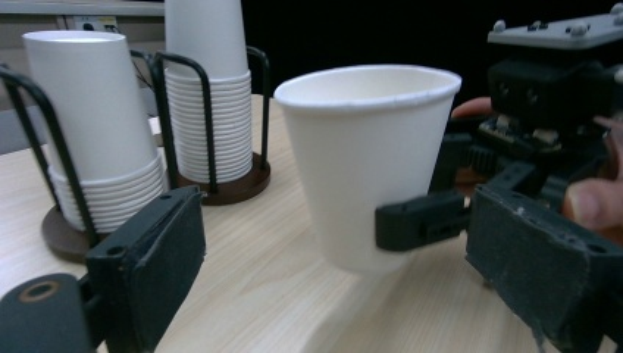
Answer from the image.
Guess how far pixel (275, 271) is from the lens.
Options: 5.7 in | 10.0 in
10.0 in
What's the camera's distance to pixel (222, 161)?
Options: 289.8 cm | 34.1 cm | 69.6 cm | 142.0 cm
34.1 cm
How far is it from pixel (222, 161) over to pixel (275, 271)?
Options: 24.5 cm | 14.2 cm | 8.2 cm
14.2 cm
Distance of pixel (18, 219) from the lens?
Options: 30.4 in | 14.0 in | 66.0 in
14.0 in
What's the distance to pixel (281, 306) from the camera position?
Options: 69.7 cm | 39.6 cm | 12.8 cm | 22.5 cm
22.5 cm
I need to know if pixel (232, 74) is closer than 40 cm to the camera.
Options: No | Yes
Yes
